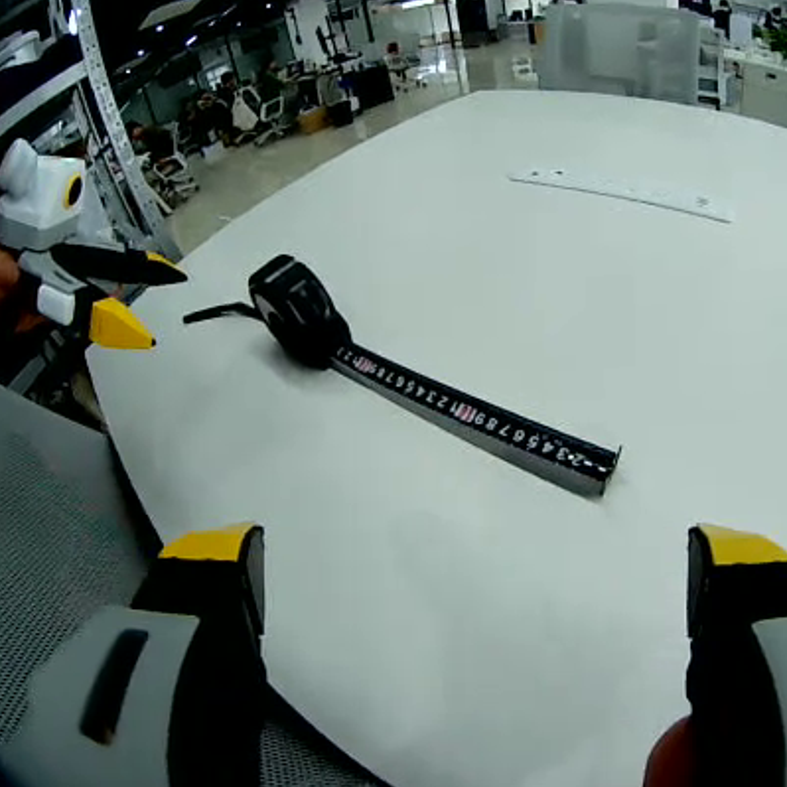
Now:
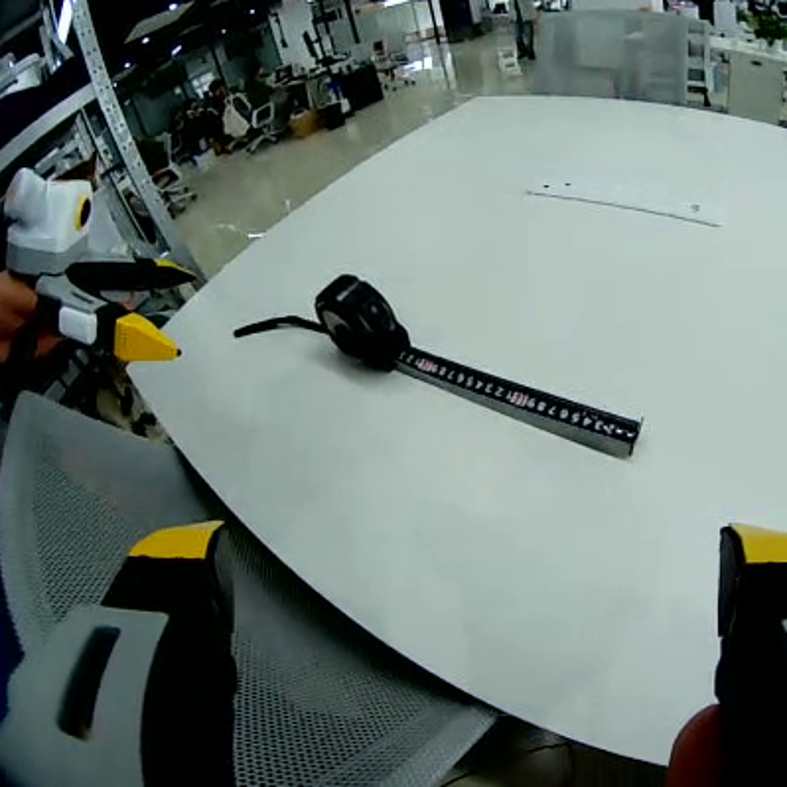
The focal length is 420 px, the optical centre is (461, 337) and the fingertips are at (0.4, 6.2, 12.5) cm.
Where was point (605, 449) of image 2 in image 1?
[571, 486]
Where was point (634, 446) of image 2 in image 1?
[607, 484]
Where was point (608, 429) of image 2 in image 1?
[574, 459]
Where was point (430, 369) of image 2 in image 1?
[368, 370]
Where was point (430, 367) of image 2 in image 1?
[369, 368]
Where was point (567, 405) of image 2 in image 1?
[524, 424]
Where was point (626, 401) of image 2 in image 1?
[604, 423]
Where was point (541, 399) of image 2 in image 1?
[492, 414]
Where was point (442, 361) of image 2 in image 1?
[381, 361]
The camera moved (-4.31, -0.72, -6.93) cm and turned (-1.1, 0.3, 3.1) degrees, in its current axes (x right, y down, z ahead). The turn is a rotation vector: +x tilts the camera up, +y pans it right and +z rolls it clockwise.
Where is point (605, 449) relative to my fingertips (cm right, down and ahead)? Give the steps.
Match in image 1: (571, 486)
Lens distortion: too large to triangulate
Estimated depth ~ 30.2 cm
Right of the camera ~ 11.1 cm
Down from the camera ~ 8.7 cm
From the fingertips = (right, down, depth) - fingertips = (11.1, 8.7, 30.2) - (0.4, 6.2, 12.5) = (10.7, 2.5, 17.7) cm
Is that point where the fingertips would close? no
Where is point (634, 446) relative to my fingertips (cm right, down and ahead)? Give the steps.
Match in image 1: (607, 484)
Lens distortion: too large to triangulate
Estimated depth ~ 29.3 cm
Right of the camera ~ 13.2 cm
Down from the camera ~ 8.3 cm
From the fingertips = (right, down, depth) - fingertips = (13.2, 8.3, 29.3) - (0.4, 6.2, 12.5) = (12.8, 2.1, 16.8) cm
Is that point where the fingertips would close? no
